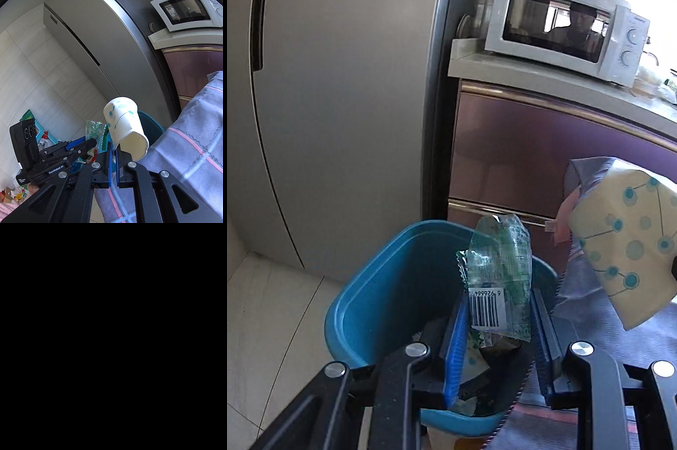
Question: whether the blue trash bin at 387,292 is farther from the viewer than the cup at 640,248
Write 1 for yes and 0 for no.
Answer: 1

Question: Camera distance of the point at 465,32? Round it. Tell me briefly.
Answer: Estimated at 22 inches.

Question: What is the direct line distance between the grey fridge at 326,87 and the point at 530,123? Round it. Tell me briefly.
Answer: Close to 19 inches.

